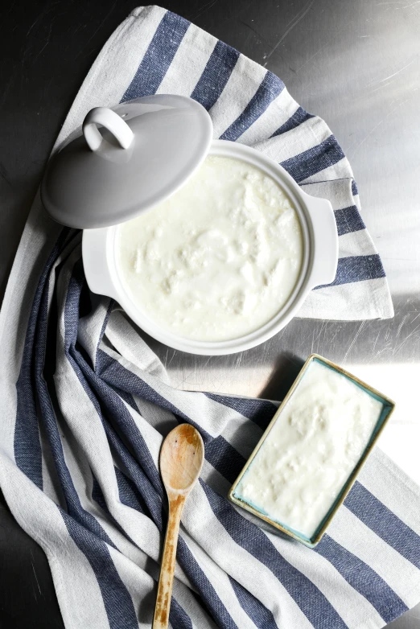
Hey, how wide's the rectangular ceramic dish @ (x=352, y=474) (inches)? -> It measures about 4.0in.
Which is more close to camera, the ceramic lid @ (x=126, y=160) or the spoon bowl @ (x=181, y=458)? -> The ceramic lid is the nearer one.
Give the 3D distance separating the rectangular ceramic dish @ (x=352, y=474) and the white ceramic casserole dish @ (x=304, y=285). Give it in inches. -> Looks like 7.9in.
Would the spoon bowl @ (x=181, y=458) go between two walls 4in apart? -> Yes.
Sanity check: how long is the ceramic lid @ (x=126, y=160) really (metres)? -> Roughly 0.172m at its longest.
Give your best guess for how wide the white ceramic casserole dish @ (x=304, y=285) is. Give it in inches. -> 9.8in
